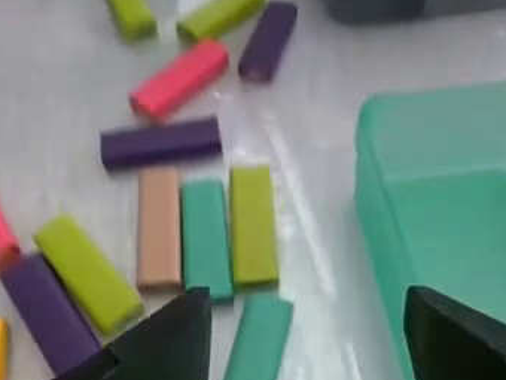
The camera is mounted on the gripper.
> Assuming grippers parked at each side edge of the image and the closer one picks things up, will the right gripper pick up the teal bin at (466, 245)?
yes
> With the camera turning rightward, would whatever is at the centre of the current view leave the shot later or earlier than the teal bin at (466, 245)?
earlier
